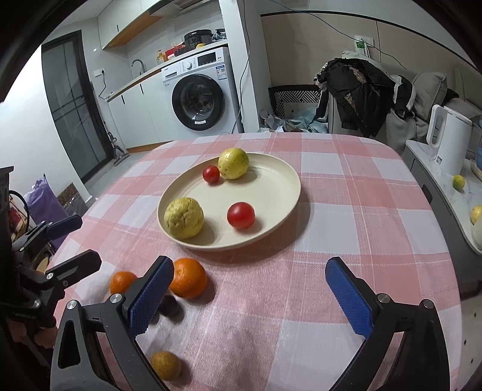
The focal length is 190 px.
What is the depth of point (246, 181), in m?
0.280
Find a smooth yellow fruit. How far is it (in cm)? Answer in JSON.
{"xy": [233, 162], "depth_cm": 26.1}
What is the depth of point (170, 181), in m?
0.334
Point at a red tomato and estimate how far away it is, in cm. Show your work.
Position in the image: (240, 216)
Opposite edges: (226, 217), (254, 213)
Apparent span = √((254 - 226)² + (217 - 213)²) = 28 px
Real span ≈ 3.0 cm
Distance from the camera = focal length × real span / apparent span = 190 × 3.0 / 28 = 20.4 cm
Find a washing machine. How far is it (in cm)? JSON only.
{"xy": [195, 82], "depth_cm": 107.4}
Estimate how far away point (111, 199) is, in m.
0.336
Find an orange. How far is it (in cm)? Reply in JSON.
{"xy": [189, 281], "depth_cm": 14.5}
